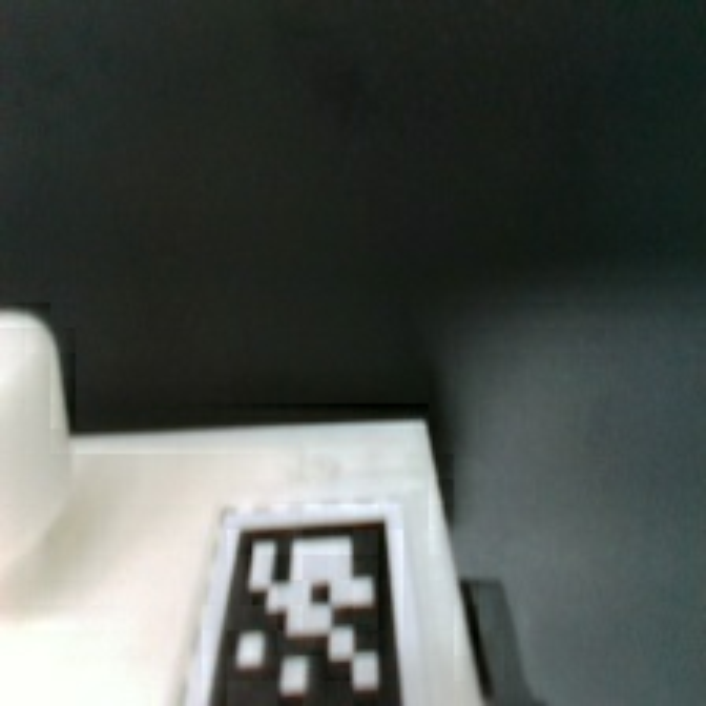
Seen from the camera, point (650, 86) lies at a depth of 3 inches.
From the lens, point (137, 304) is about 3 inches away.
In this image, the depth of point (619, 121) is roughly 3 inches.
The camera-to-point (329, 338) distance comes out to 3 inches.
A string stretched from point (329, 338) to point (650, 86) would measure 2 inches.
